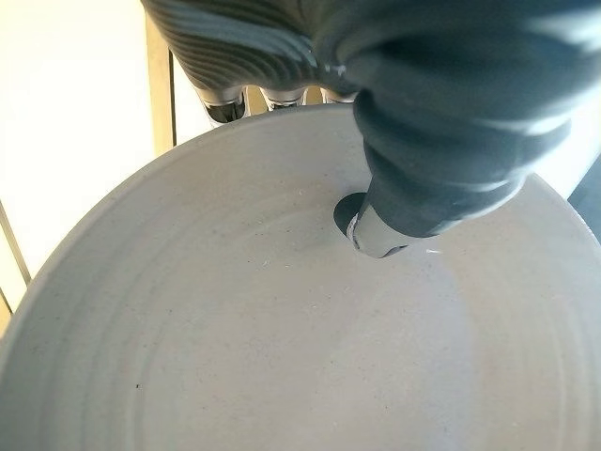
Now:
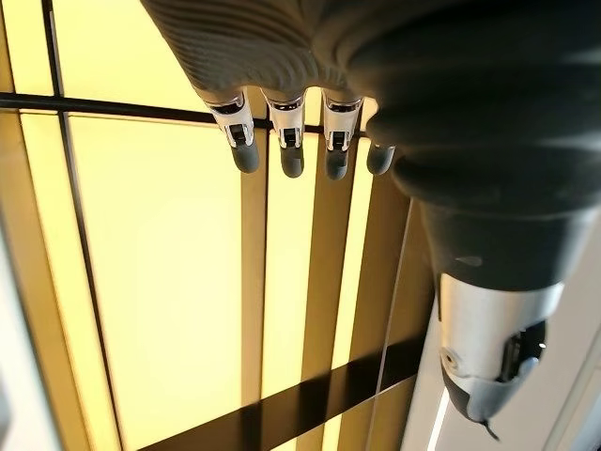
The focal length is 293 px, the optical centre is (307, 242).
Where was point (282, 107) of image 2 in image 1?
on the gripper
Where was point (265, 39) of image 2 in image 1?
on the gripper
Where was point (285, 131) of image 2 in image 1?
moved
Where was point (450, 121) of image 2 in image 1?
on the gripper
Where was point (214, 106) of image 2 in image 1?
on the gripper
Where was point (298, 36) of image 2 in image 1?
on the gripper
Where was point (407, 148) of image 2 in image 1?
on the gripper
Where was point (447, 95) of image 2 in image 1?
on the gripper
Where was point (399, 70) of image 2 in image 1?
on the gripper
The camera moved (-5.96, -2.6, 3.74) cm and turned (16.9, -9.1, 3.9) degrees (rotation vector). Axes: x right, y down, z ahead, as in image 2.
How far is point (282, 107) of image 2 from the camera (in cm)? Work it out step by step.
In image 1: it moves with the camera, so can't triangulate
Depth by eye: about 14.2 cm
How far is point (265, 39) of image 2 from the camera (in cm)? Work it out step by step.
In image 1: it moves with the camera, so can't triangulate
Depth by eye: about 7.2 cm
